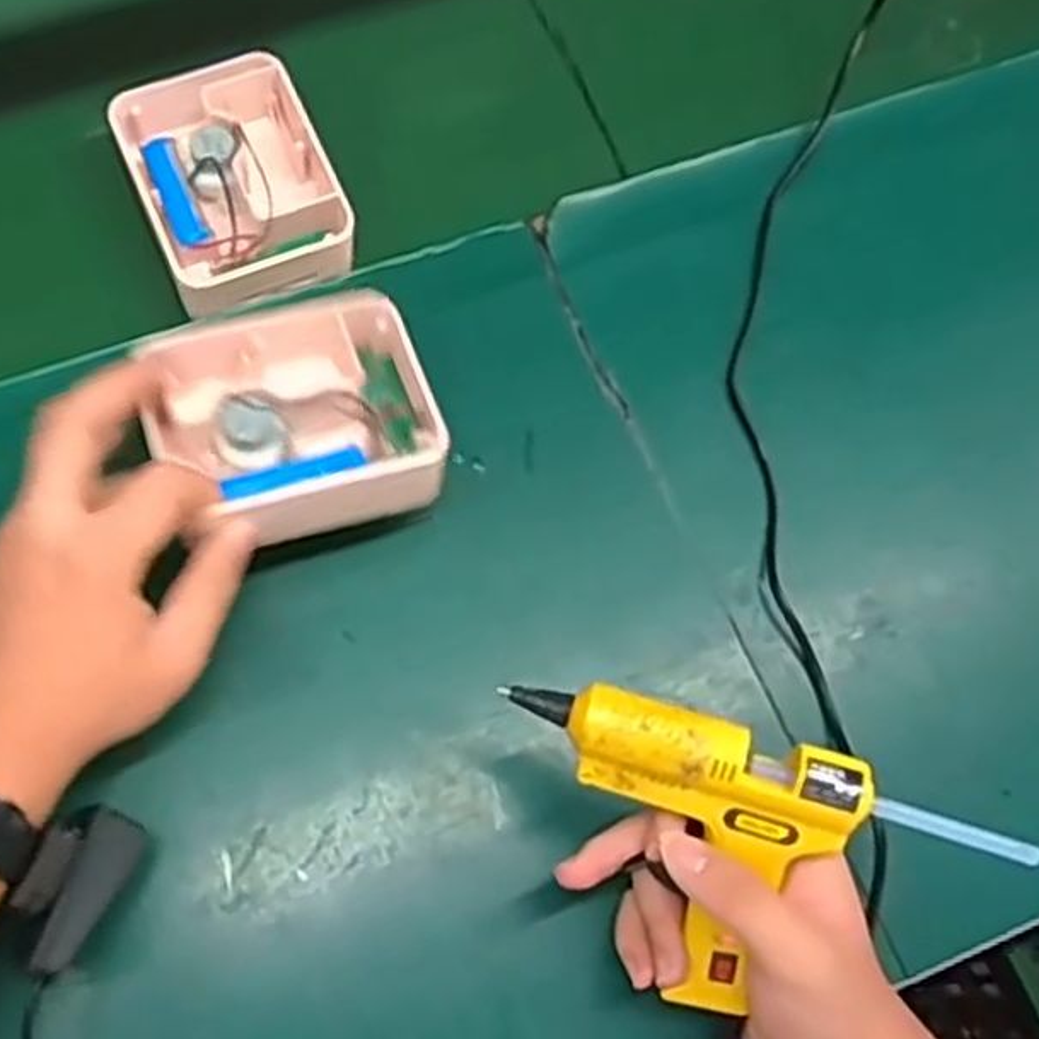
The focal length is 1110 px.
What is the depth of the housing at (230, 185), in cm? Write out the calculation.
Opposite edges: (190, 70), (284, 296)
Physical size ≈ 13.3 cm
Size in pixels = √((284 − 190)² + (296 − 70)²) = 245 px
Depth = focal length × physical size ÷ size in pixels = 1110 × 13.3 ÷ 245 = 60.3 cm
